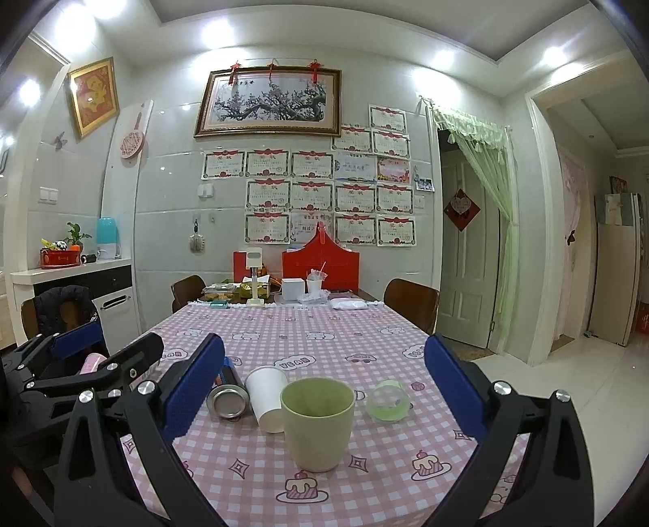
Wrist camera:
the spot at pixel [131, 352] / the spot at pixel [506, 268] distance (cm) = 237
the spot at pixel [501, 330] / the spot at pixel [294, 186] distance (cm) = 213
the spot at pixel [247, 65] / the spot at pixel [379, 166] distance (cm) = 124
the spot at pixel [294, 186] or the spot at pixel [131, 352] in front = spot at pixel [131, 352]
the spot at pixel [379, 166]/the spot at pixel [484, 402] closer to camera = spot at pixel [484, 402]
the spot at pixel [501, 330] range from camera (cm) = 182
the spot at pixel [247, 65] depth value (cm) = 133
